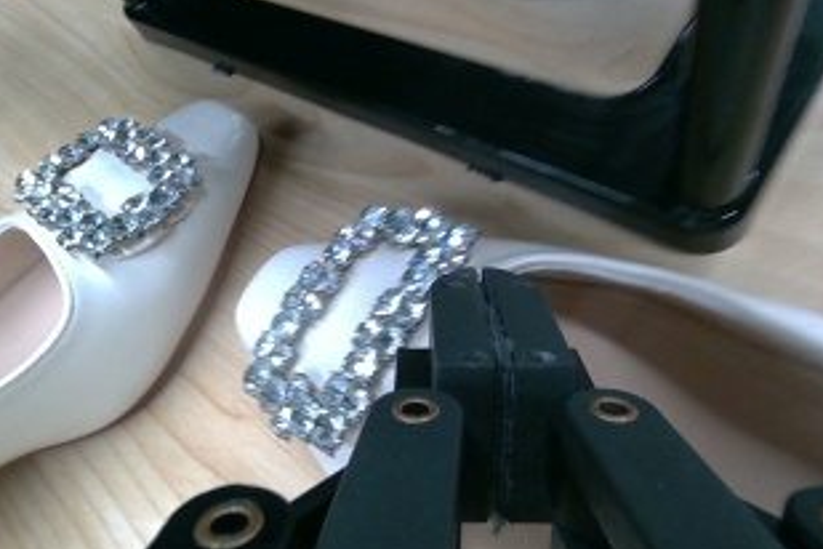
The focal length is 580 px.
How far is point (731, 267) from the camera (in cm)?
14.4
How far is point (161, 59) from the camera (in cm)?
25.4
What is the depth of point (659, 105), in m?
0.153
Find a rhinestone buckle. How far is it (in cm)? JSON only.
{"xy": [99, 233], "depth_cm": 15.3}
